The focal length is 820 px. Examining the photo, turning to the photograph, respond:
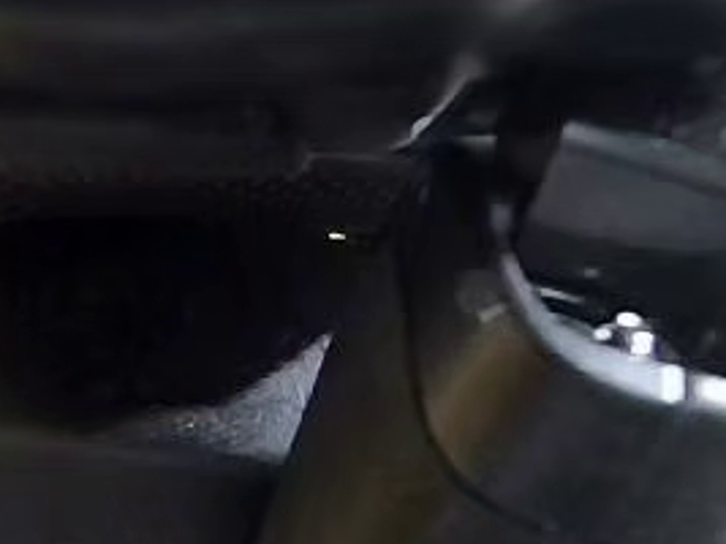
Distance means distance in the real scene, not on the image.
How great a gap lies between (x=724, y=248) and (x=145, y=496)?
5.4 cm

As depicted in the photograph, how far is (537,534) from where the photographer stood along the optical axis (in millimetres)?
63

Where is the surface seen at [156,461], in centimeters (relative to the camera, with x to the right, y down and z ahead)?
(-2.0, 1.9, 7.8)

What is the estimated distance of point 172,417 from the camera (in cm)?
8.0

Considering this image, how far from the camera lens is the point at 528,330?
5.8 cm

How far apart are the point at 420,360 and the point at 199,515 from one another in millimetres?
32

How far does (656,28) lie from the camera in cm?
6.1

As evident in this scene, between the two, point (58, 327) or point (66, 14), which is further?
point (58, 327)

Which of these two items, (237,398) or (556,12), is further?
(237,398)

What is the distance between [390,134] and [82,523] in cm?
4.9

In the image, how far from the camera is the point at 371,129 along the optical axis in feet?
0.21

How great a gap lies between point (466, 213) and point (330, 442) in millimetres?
22

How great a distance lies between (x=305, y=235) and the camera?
0.09 m

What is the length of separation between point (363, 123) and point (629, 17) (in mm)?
18

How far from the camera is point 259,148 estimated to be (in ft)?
0.20

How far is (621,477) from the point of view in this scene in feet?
0.20

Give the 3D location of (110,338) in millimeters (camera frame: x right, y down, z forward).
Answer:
(-26, 7, 82)

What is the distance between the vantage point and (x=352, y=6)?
5.6 centimetres

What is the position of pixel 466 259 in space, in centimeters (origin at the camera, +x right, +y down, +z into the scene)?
(0.7, -0.1, 6.2)

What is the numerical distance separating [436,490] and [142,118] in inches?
1.37
